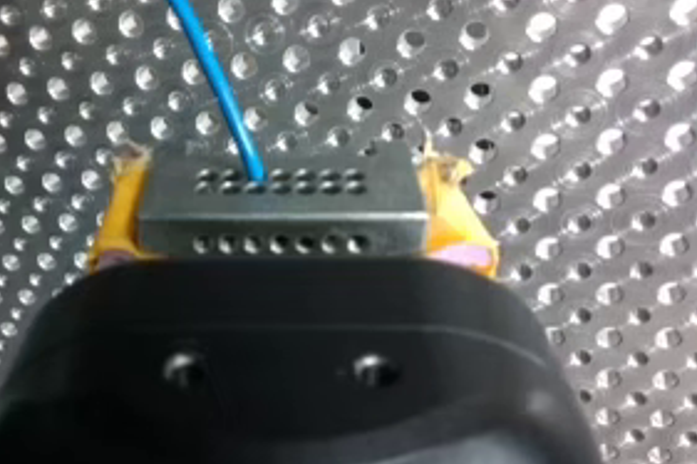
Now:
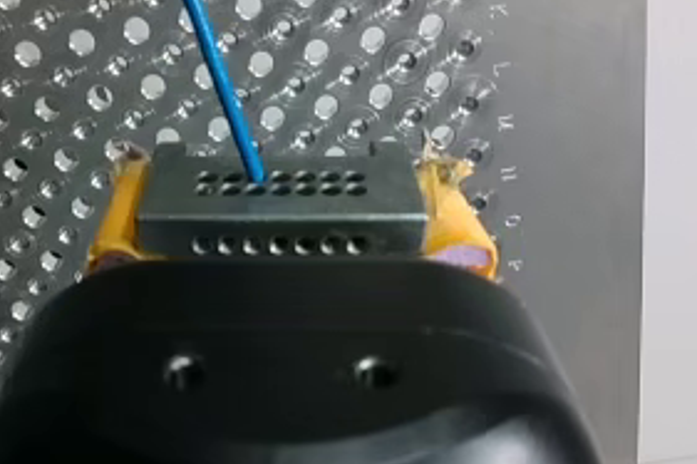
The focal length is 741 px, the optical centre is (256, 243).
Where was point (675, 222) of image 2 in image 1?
out of view
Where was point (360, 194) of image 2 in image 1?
moved
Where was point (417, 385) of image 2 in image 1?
on the gripper
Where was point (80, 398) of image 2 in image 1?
on the gripper
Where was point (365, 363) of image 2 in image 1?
on the gripper
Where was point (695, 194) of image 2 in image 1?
out of view
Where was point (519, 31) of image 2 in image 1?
out of view
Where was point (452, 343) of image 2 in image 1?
on the gripper
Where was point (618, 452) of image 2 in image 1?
out of view
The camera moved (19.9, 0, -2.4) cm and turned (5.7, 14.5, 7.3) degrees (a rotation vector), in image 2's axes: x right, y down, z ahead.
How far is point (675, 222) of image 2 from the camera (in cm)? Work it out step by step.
Same point in image 1: out of view, so can't triangulate
Depth by eye ≈ 106.9 cm
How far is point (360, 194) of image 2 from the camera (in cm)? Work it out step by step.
Same point in image 1: it moved, so can't triangulate
Depth by eye ≈ 12.8 cm
